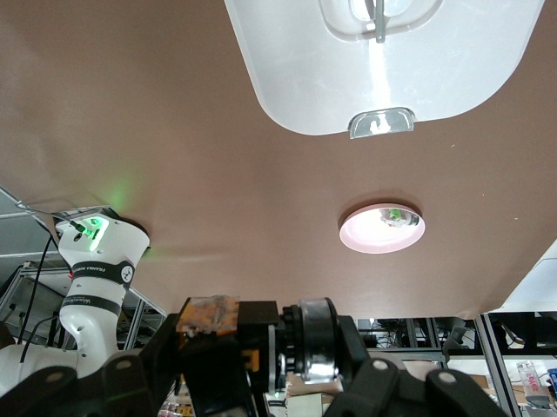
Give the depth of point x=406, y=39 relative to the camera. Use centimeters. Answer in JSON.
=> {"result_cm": 27.3}
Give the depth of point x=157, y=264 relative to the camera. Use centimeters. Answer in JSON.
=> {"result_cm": 95.6}
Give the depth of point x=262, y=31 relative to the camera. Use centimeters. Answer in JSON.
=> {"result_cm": 27.5}
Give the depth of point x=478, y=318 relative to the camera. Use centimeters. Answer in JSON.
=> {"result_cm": 118.2}
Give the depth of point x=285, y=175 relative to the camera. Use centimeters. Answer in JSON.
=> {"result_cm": 63.7}
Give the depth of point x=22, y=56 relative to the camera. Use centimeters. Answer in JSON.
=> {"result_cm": 46.5}
